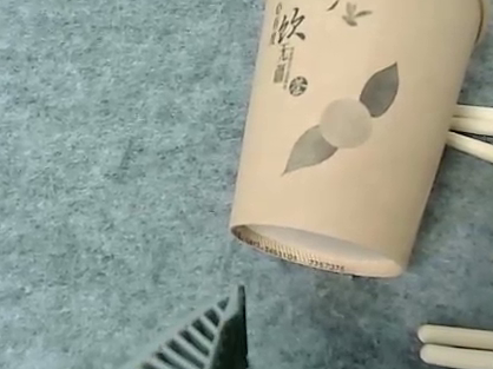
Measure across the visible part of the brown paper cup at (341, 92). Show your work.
True size ≈ 5.3 cm
Opposite edges: (254, 80), (452, 108)
Apparent size = √((452 - 254)² + (108 - 80)²) = 200 px
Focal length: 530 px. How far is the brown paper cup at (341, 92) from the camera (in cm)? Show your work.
Depth = focal length · true size / apparent size = 530 · 5.3 / 200 = 14.0 cm
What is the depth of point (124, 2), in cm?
20.8
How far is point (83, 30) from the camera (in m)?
0.204
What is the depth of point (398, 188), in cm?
13.0
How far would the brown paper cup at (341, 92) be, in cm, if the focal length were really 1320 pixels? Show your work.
Depth = focal length · true size / apparent size = 1320 · 5.3 / 200 = 35.0 cm
